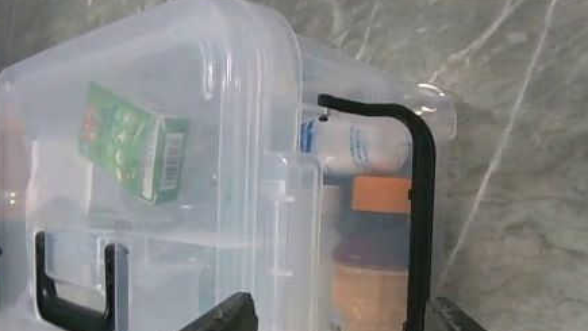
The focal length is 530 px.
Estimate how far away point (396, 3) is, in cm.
27.3
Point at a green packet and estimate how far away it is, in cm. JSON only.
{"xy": [135, 142], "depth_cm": 19.9}
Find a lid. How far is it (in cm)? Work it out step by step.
Location: (375, 195)
Endpoints: (381, 177), (381, 212)
Size in pixels = 212 − 177 = 35 px
Actual size ≈ 1.3 cm
Distance from the camera = focal length × actual size / size in pixels = 530 × 1.3 / 35 = 19.7 cm
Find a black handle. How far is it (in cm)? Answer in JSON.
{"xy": [102, 330], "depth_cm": 20.3}
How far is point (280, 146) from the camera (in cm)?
15.2
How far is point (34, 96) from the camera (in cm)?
25.4
